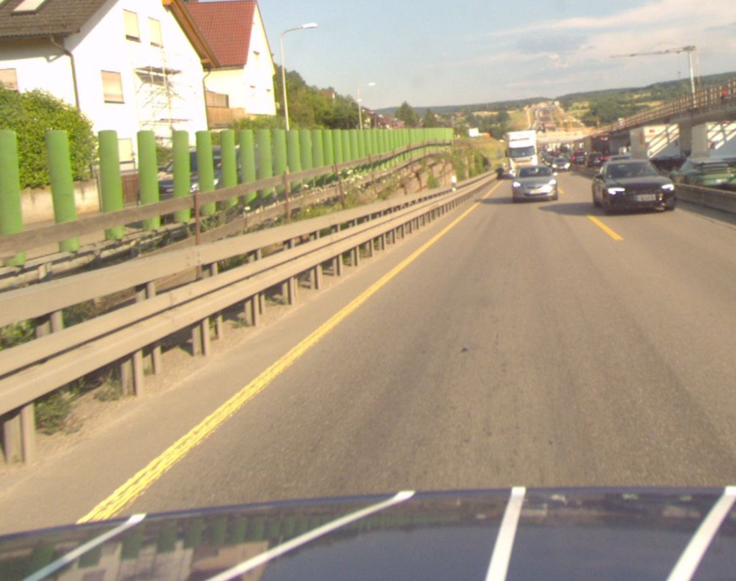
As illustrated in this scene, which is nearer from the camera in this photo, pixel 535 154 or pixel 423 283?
pixel 423 283

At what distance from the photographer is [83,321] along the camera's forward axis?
471cm

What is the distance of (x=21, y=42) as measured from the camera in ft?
81.6

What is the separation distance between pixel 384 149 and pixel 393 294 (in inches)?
435

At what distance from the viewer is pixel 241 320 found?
22.8 feet

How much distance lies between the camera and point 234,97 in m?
46.3

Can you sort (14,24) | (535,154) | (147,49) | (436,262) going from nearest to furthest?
(436,262) → (14,24) → (147,49) → (535,154)

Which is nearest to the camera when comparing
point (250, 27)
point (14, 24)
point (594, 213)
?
point (594, 213)

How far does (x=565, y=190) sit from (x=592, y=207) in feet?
37.7

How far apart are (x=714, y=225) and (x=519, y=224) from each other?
5277 mm

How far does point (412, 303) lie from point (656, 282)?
10.4ft

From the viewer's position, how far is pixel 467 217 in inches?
795

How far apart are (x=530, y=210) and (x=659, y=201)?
16.9 feet

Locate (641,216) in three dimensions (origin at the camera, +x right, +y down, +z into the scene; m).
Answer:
(7.36, -1.84, 15.86)

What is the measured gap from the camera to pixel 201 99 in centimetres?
3534

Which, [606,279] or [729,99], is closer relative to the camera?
[606,279]

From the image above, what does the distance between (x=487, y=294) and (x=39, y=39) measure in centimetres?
2201

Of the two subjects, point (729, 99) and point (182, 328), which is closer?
point (182, 328)

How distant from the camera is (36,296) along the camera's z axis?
6.83 meters

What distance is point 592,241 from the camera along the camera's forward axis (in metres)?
12.0

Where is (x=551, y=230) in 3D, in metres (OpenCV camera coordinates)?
(4.43, -1.36, 14.64)

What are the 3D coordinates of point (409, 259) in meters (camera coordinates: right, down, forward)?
(0.85, -0.57, 11.91)

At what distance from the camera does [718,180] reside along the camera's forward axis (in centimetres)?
1848
